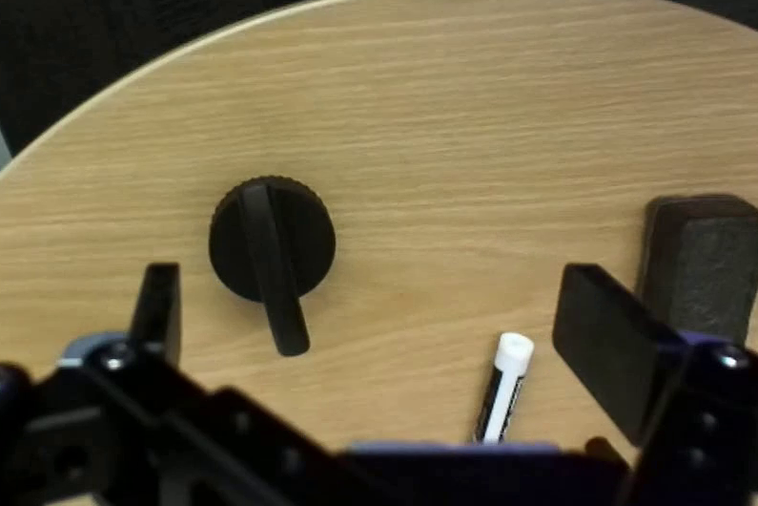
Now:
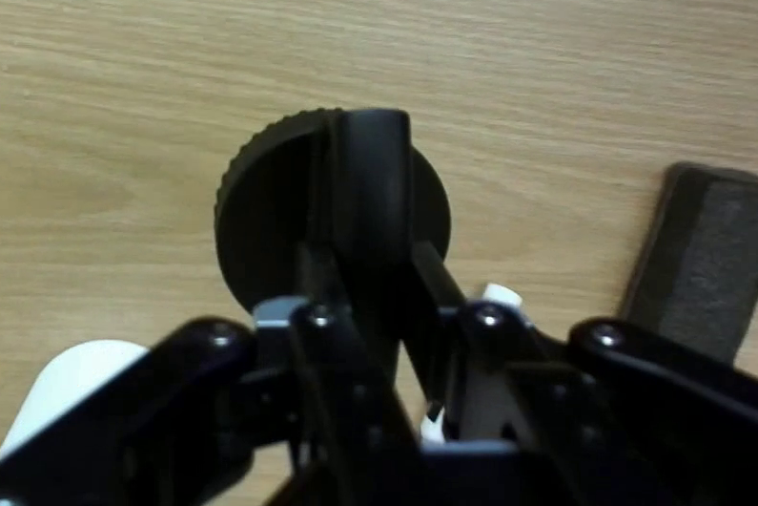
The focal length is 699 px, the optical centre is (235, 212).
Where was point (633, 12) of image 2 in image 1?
[584, 81]
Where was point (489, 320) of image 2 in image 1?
on the gripper
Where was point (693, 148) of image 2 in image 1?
[667, 183]
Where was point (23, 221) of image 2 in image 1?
hidden
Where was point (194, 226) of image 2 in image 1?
[230, 336]
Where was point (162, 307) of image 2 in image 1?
hidden
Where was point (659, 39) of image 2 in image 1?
[613, 98]
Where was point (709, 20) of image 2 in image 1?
[657, 72]
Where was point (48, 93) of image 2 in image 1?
[84, 255]
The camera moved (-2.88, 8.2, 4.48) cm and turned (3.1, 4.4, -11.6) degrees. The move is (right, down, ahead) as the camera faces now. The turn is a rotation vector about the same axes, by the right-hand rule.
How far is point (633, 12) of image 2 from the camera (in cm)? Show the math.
Match in image 1: (584, 81)
Lens distortion: small
Corrected for the turn = (584, 81) rotated by (-3.1, -4.4, 11.6) degrees = (532, 188)
Shift in y = 188 - 12 = 176 px
Pixels from centre = 188 - 212 = -24 px
Depth = (focal length × move down - pixels from centre × move ahead) / shift = (699 × 8.2 - (-24) × 4.48) / 176 = (5731.8 - (-107.52)) / 176 = 5839.32 / 176 = 33.2 cm
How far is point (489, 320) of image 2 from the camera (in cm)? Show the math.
Match in image 1: it moves with the camera, so can't triangulate
Depth by eye ≈ 12.6 cm
